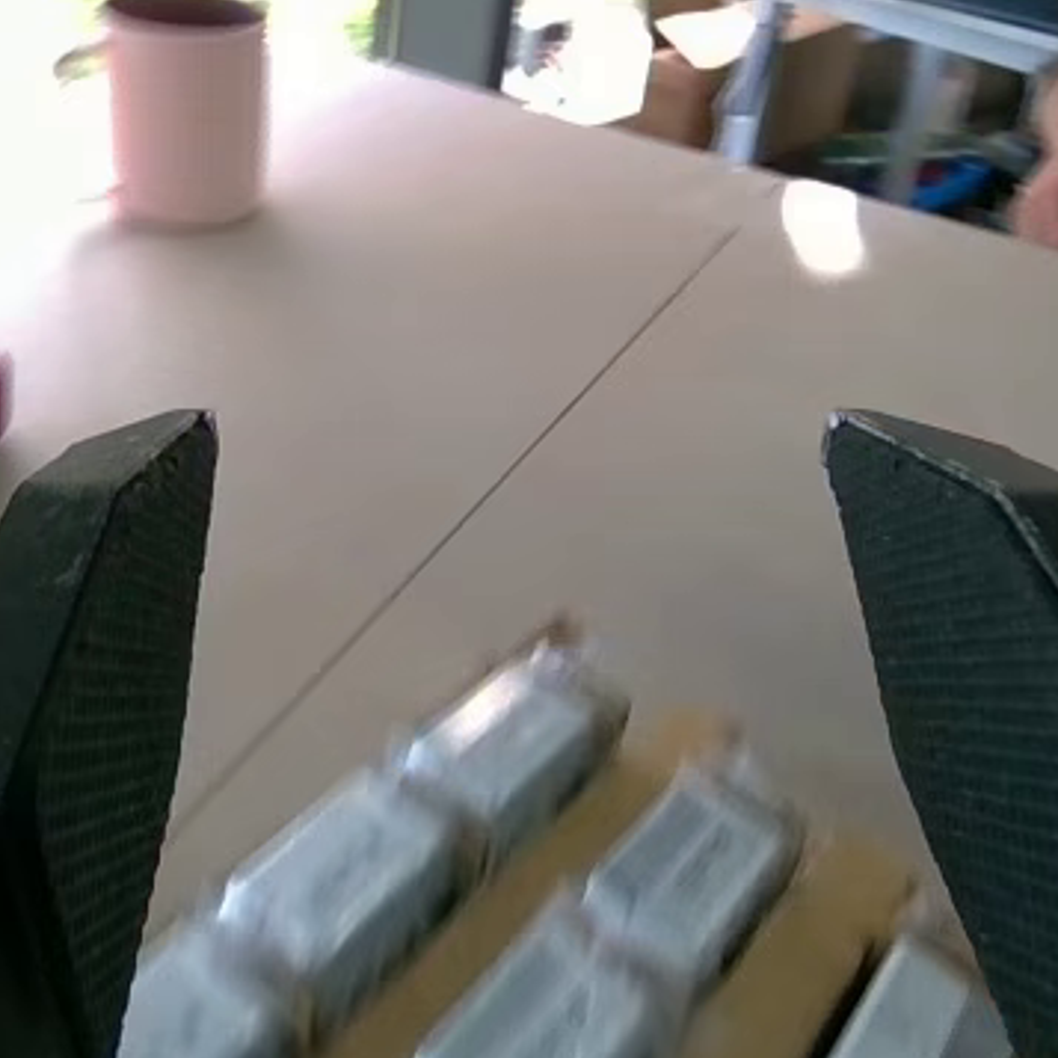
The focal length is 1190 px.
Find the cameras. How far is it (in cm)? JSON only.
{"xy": [446, 825], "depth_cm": 21.7}
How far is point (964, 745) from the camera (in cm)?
7.9
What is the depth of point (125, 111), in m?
0.544
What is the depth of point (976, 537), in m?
0.078
